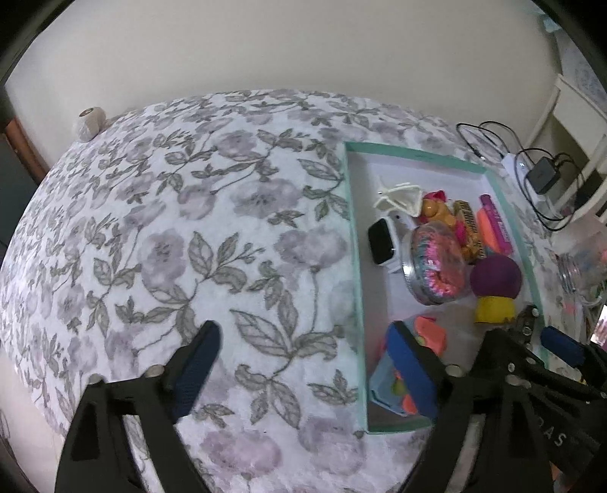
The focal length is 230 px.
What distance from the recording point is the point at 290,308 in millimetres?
196

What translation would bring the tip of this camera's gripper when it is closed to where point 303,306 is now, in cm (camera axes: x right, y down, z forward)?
(0.1, 0.4, 6.7)

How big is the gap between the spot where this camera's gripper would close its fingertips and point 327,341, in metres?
0.07

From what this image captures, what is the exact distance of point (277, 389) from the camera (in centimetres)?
16.5

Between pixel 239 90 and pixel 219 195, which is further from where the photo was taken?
pixel 239 90

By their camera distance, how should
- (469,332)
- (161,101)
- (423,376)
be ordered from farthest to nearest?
(161,101) > (469,332) > (423,376)

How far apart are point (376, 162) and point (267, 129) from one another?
16.8cm

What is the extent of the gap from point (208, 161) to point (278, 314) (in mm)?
231

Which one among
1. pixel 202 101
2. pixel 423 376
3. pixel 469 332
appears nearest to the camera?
pixel 423 376

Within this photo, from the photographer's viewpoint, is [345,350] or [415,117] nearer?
[345,350]

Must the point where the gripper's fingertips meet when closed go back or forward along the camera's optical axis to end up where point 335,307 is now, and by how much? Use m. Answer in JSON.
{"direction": "forward", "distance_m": 0.066}

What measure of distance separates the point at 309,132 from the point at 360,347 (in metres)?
0.29

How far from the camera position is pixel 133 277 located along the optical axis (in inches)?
8.14

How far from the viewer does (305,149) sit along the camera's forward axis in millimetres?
287

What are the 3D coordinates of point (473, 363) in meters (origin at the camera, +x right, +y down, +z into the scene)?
(0.154, 0.093, 0.154)

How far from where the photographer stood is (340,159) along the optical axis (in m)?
0.28

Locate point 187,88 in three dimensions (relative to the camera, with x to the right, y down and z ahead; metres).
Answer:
(-0.281, -0.420, 0.401)

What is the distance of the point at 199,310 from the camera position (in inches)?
7.63

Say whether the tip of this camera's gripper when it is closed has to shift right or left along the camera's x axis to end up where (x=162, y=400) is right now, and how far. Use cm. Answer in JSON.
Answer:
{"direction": "left", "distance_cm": 4.3}

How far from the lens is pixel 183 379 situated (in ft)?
0.21

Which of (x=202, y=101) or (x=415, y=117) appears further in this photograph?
(x=202, y=101)

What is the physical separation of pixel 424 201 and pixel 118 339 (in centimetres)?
34.2

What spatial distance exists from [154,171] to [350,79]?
405 millimetres

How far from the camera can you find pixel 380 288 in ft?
0.66

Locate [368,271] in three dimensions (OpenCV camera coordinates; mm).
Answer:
(60, 10, 208)

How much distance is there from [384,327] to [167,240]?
0.777 ft

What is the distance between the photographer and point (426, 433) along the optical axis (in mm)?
141
